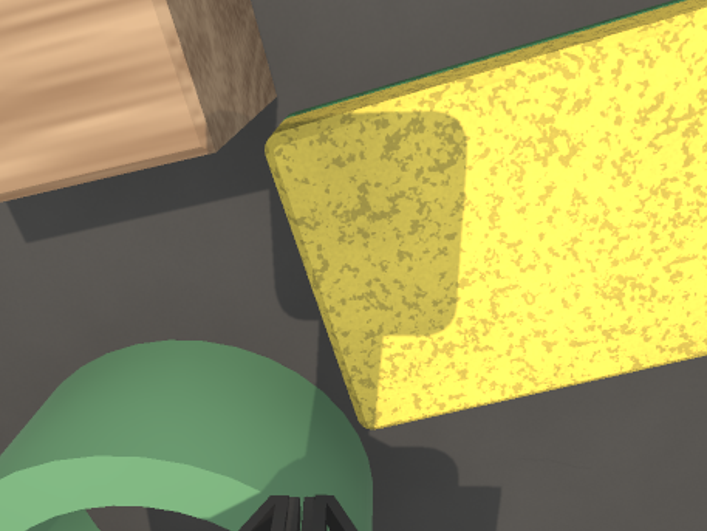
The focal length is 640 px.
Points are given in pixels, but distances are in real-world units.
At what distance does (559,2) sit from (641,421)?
0.365ft

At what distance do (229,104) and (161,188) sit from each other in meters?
0.058

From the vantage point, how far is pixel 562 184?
121 millimetres

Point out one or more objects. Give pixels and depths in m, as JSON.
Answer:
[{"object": "sponge", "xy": [587, 198], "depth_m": 0.122}, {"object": "block", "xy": [19, 51], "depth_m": 0.084}]

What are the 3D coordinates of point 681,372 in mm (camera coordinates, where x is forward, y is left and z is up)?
(166, -88, -29)

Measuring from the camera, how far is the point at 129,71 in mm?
84

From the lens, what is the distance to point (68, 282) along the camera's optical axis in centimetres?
16.3

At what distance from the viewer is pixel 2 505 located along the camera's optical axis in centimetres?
12.9

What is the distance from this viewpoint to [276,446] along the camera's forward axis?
14.0cm

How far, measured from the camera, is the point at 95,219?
157mm

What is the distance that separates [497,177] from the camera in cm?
12.1

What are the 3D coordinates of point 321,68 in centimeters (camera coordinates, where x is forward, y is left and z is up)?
(14.2, 0.7, 4.2)

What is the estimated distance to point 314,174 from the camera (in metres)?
0.122
